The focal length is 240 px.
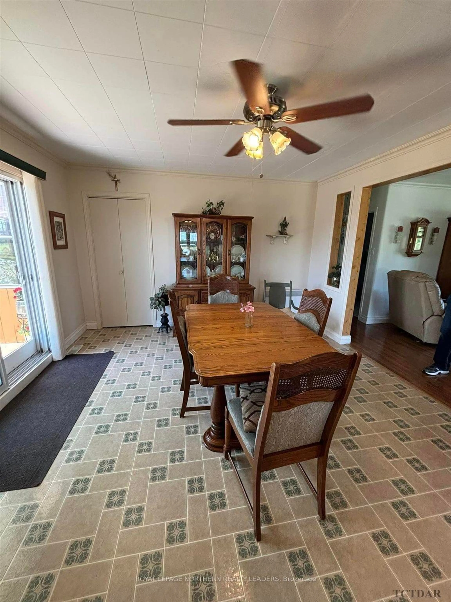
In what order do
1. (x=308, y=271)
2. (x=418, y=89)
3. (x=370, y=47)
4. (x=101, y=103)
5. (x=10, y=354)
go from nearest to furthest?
(x=370, y=47) → (x=418, y=89) → (x=101, y=103) → (x=10, y=354) → (x=308, y=271)

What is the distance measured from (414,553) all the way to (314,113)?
8.16 ft

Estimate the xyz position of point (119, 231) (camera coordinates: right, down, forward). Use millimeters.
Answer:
(-1712, -1116, 3799)

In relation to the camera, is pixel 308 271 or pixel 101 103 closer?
pixel 101 103

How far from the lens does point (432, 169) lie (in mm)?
2354

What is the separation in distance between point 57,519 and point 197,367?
1117 millimetres

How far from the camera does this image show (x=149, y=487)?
4.80ft

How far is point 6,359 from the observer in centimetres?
236

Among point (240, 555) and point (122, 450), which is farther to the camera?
point (122, 450)

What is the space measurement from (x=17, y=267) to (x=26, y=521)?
2381mm

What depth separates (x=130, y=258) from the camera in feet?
12.9

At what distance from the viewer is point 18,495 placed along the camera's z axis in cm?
141

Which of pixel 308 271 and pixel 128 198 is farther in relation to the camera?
pixel 308 271

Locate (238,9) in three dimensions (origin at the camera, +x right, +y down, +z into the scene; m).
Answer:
(0.06, -1.31, 1.06)

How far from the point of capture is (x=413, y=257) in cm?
436

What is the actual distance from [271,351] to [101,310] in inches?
137

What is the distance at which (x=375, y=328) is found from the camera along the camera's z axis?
426 cm

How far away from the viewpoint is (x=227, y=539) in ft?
3.98

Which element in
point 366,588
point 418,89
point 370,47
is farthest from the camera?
point 418,89

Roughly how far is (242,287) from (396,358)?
2.34m

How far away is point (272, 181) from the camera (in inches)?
159

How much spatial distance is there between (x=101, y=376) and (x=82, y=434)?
862mm

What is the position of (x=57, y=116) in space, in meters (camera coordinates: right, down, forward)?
(-1.49, -1.63, 2.09)
